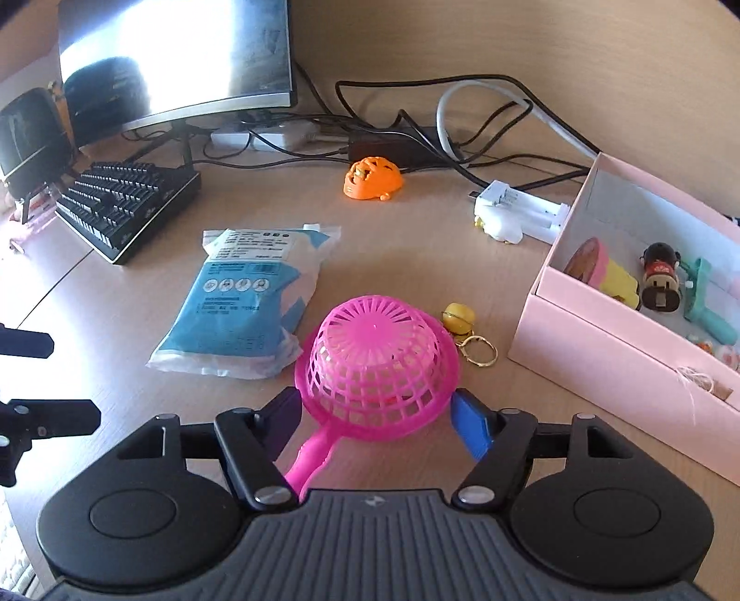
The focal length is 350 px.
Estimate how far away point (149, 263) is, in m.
0.28
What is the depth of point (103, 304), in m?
0.25
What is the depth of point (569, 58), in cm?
22.9
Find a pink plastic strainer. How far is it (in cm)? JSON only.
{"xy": [377, 365], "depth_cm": 12.5}
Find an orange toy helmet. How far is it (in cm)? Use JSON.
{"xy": [373, 178], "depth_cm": 29.5}
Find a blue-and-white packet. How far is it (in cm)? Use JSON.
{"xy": [245, 301], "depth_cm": 17.1}
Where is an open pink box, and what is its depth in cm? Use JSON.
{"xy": [601, 352], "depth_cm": 12.7}
